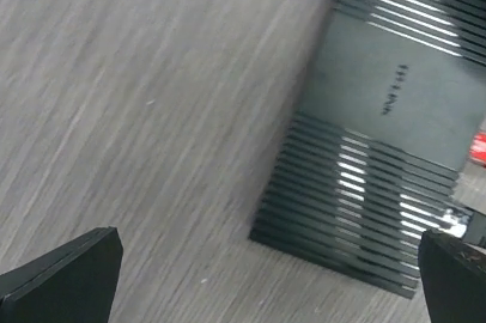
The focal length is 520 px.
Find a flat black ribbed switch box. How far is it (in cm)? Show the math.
Location: (399, 116)
Endpoints: (313, 53), (484, 118)
Apparent size = √((484 − 313)² + (118 − 53)²) = 183 px
Actual size ≈ 6.6 cm
Distance = focal length × actual size / apparent size = 520 × 6.6 / 183 = 18.8 cm
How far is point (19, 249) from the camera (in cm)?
22.0
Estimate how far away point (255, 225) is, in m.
0.189
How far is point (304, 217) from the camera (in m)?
0.189
